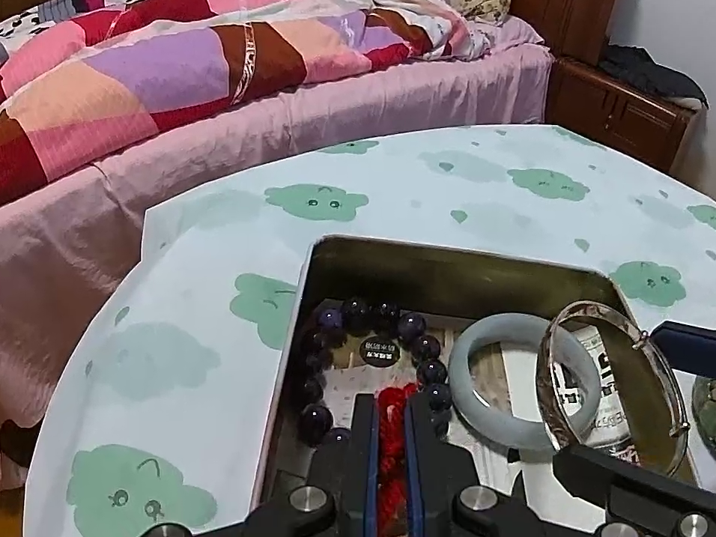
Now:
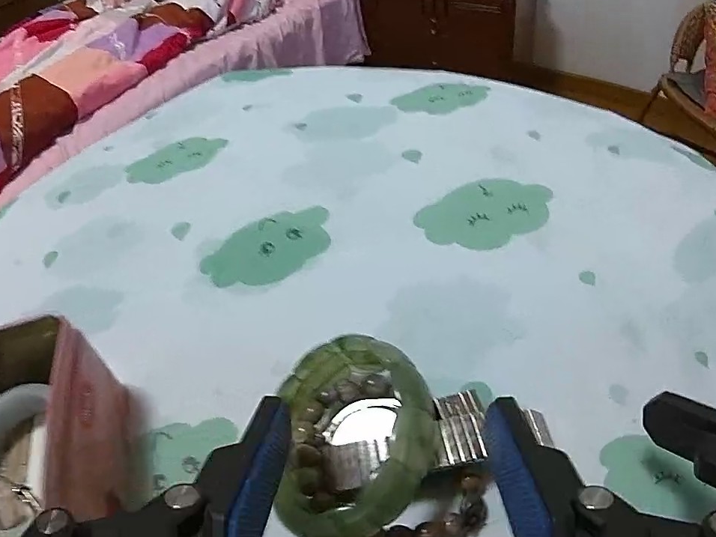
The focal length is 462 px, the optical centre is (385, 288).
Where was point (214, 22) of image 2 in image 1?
[433, 46]
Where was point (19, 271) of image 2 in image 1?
[424, 212]
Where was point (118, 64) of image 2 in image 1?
[347, 49]
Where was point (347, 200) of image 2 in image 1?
[686, 270]
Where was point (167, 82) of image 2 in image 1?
[388, 86]
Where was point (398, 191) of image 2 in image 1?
[710, 275]
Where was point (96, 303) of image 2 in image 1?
hidden
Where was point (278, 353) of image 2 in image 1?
hidden
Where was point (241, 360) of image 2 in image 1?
hidden
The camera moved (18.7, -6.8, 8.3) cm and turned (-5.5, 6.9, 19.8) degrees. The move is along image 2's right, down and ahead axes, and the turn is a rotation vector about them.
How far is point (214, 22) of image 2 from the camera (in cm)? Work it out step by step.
Match in image 1: (433, 46)
Lens distortion: too large to triangulate
Estimated depth ≈ 98.4 cm
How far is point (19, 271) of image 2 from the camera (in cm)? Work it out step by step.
Match in image 1: (424, 212)
Lens distortion: too large to triangulate
Estimated depth ≈ 21.3 cm
